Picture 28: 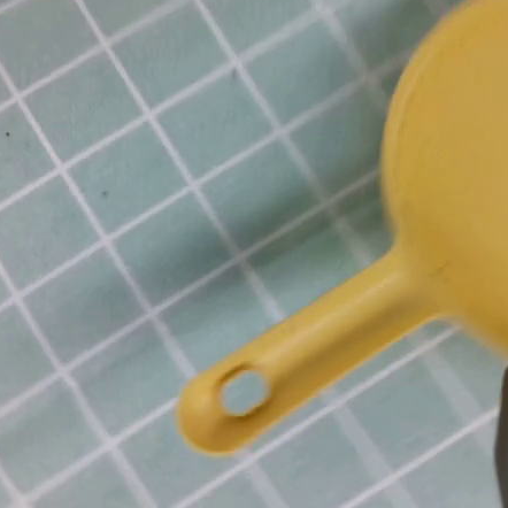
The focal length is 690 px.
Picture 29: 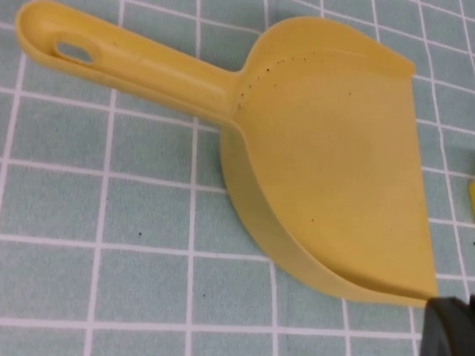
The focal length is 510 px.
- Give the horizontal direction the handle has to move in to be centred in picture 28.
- Left.
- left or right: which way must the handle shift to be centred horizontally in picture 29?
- Right.
